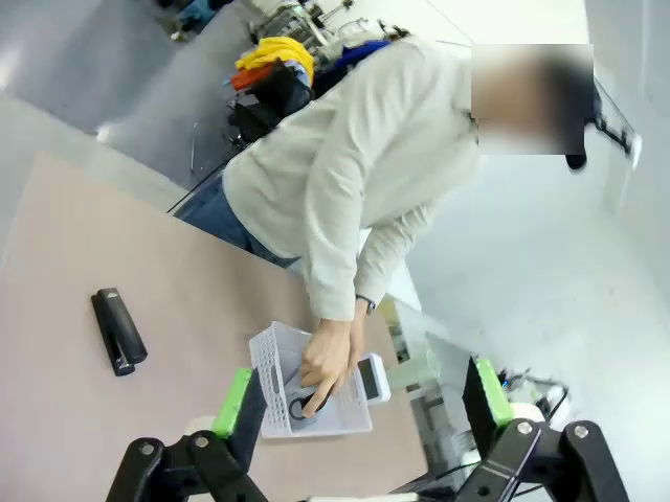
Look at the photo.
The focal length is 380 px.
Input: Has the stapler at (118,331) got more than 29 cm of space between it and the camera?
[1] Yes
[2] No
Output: 1
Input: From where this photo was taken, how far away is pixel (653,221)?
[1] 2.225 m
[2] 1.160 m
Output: 1
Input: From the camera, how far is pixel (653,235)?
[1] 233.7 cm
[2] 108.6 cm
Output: 1
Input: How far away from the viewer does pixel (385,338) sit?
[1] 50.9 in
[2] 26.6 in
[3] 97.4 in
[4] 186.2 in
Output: 1
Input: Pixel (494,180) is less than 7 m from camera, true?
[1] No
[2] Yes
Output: 2
